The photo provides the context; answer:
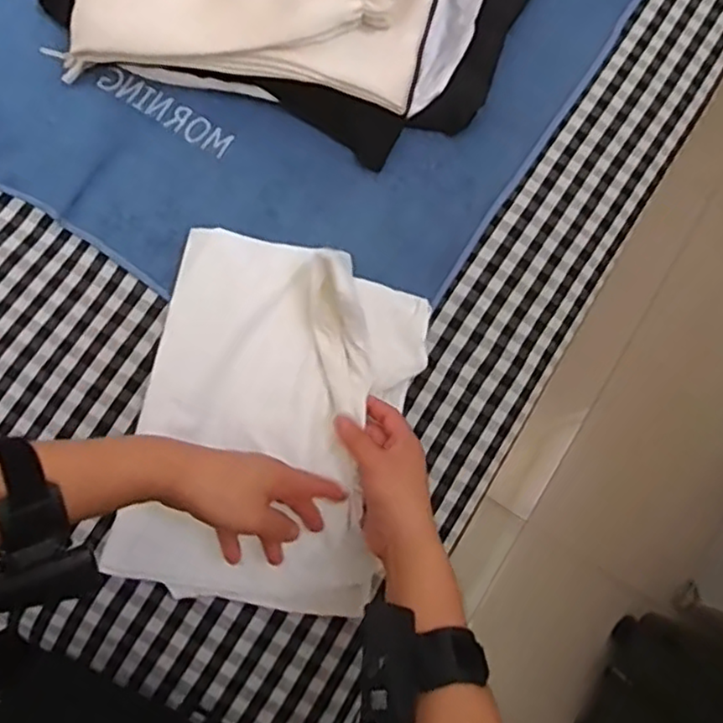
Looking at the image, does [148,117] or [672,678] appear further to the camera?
[672,678]

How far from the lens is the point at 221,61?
0.613 m

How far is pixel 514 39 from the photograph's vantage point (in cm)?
70.1

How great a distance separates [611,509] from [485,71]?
3.166 ft

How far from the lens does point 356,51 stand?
620mm

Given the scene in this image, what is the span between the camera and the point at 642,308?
4.601 feet

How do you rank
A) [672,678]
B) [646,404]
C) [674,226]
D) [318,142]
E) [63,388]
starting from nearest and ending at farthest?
[63,388] < [318,142] < [672,678] < [646,404] < [674,226]

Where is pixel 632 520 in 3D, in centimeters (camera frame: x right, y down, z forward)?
(52.5, 30.7, 129.5)

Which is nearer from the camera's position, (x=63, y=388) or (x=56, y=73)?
(x=63, y=388)

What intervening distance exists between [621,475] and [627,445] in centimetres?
6.0

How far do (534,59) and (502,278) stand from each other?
0.242 m

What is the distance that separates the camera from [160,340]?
600 millimetres

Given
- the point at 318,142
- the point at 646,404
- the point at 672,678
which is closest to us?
the point at 318,142

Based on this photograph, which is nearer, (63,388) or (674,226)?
(63,388)

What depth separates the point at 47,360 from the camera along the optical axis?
1.995ft

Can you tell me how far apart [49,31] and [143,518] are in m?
0.518

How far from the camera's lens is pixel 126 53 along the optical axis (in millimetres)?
640

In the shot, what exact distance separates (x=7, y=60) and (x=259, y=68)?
28.0cm

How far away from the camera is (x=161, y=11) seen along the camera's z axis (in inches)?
24.82

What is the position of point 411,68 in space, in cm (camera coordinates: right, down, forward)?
(4.7, -27.7, 63.1)

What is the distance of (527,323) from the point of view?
2.153 feet

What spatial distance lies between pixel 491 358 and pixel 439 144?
0.221m

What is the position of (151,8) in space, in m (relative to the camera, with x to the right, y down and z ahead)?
(-0.198, -0.332, 0.629)
